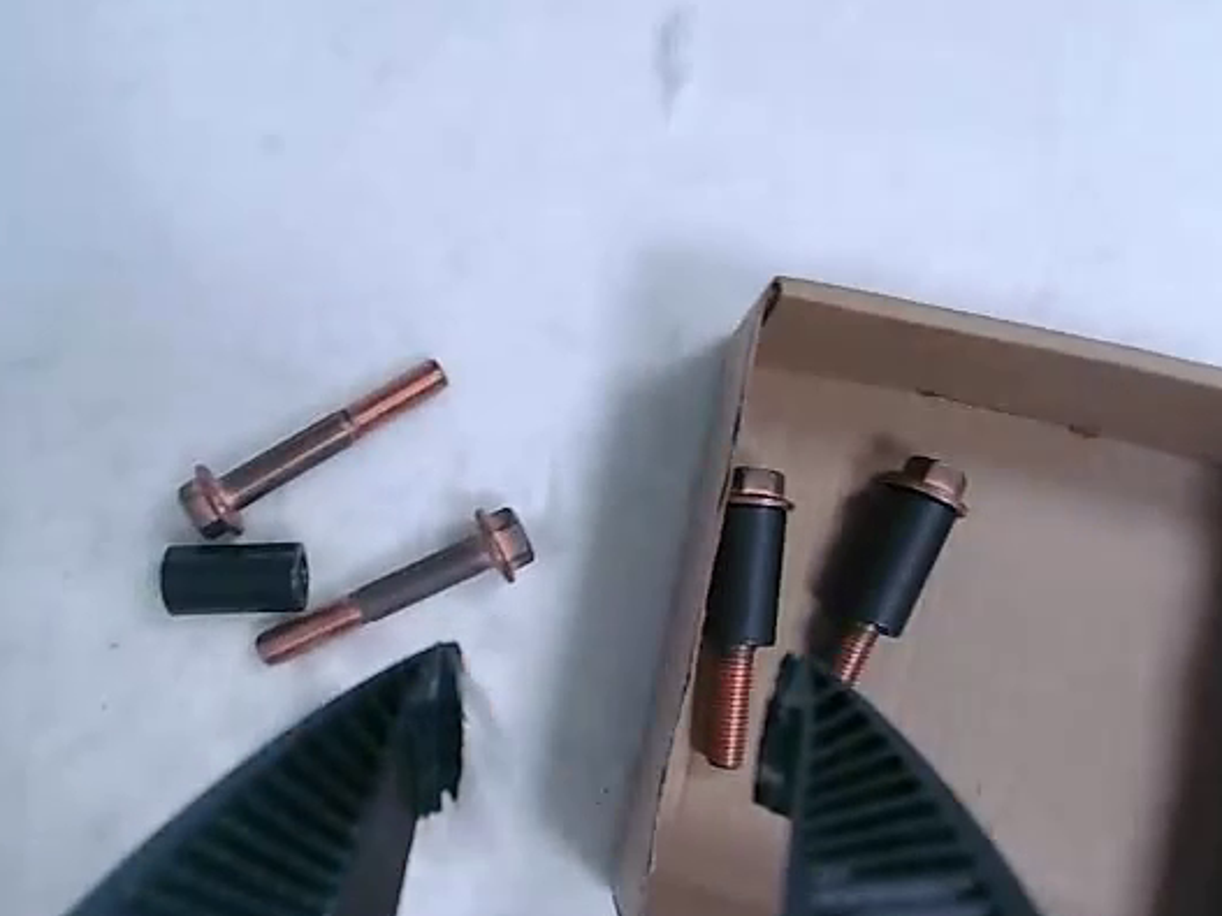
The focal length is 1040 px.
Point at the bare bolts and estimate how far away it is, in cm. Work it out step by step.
Location: (318, 446)
Edges: (190, 520), (387, 381)
Size in the image = sqrt((387 - 190)^2 + (520 - 381)^2) = 241 px
Real size ≈ 5.8 cm
Depth = focal length * real size / size in the image = 1040 * 5.8 / 241 = 25.0 cm
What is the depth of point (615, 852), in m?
0.261
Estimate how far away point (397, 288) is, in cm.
27.0
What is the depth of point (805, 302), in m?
0.219
